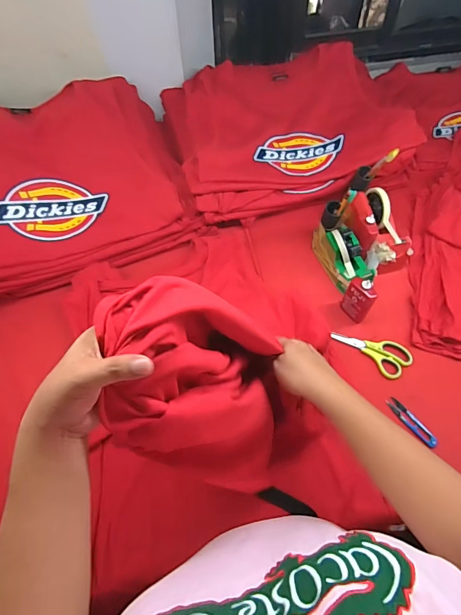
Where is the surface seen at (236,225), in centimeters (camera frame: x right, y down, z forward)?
(1.5, -20.0, 92.0)

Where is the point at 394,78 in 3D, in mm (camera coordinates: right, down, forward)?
(473, -657, 1085)

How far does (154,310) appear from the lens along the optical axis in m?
0.358

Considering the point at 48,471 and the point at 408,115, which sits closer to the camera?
the point at 48,471

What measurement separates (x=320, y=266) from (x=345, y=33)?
119.1 cm

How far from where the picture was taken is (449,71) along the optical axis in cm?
114.3

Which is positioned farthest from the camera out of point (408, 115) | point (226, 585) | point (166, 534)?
point (408, 115)

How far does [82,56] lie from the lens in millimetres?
893

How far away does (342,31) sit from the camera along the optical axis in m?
1.492

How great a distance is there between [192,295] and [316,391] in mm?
212

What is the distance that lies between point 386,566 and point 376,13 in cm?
178.2

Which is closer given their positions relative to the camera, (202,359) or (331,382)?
(202,359)

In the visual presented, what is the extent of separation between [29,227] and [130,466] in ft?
1.760

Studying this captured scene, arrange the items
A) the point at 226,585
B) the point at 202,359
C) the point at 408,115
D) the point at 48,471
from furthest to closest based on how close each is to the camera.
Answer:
1. the point at 408,115
2. the point at 202,359
3. the point at 48,471
4. the point at 226,585

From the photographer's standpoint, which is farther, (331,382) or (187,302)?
(331,382)

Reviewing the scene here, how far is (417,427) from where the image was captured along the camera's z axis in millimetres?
681

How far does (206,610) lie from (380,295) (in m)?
0.713

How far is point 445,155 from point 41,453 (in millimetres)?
1146

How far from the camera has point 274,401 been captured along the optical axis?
0.595m

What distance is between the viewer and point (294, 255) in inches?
35.81

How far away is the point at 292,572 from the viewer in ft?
0.952

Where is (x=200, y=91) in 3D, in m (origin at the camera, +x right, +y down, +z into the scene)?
(-0.074, -0.534, 0.934)

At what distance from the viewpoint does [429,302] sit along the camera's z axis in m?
0.790
